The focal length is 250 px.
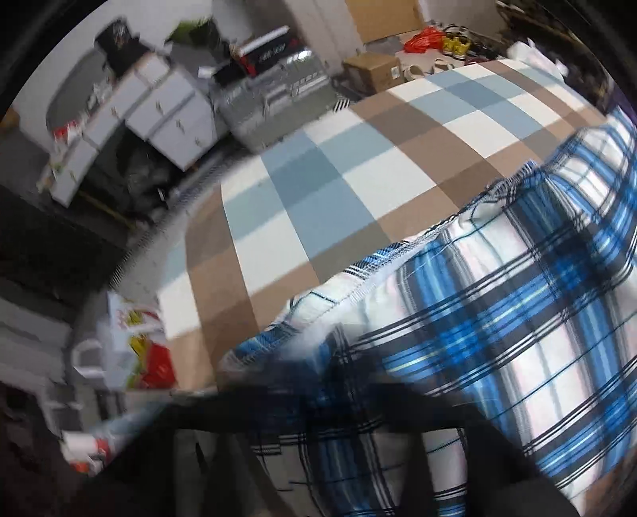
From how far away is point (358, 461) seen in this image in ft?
0.30

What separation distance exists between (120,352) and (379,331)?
26.59 inches

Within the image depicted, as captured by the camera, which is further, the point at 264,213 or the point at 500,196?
the point at 264,213

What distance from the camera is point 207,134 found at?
37.88 inches

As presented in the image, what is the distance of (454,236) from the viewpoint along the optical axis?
0.12 meters

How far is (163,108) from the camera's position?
73.7cm

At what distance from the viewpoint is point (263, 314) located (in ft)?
0.46

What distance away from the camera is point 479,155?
0.13m

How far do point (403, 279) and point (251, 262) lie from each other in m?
0.10

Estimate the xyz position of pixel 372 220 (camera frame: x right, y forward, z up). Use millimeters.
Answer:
(30, 141, 30)

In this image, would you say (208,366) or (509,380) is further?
(208,366)

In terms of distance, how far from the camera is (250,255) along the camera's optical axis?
161 mm

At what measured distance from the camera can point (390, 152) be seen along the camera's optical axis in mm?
157

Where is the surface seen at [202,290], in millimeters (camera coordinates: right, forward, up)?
(-88, 164, -15)

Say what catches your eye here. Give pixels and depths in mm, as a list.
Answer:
- cover [319, 191]: 163 mm
- cloth [478, 318]: 101 mm

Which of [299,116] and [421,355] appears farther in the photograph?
[299,116]

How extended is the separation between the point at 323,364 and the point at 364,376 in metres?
0.02

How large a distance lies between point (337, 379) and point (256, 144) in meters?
1.01
